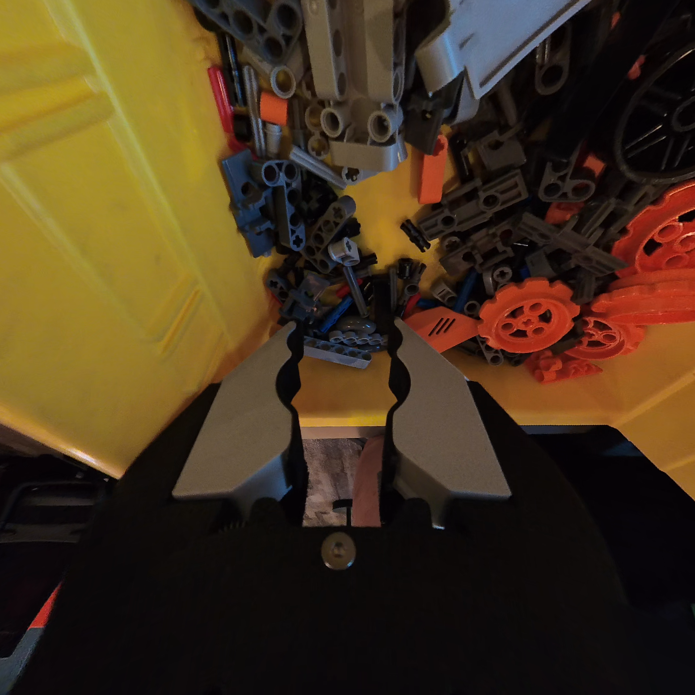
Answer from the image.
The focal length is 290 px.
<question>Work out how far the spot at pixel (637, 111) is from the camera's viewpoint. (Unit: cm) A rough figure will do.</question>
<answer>7 cm.</answer>
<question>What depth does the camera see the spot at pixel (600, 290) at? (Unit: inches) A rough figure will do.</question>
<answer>5 in.</answer>
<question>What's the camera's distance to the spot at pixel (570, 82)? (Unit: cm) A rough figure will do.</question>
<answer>8 cm.</answer>
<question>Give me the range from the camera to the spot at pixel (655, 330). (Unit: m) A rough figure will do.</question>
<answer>0.14 m.</answer>
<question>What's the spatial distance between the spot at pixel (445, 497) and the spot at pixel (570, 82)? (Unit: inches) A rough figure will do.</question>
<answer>5 in.</answer>
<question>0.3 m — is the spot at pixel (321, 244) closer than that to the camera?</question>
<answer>Yes.</answer>
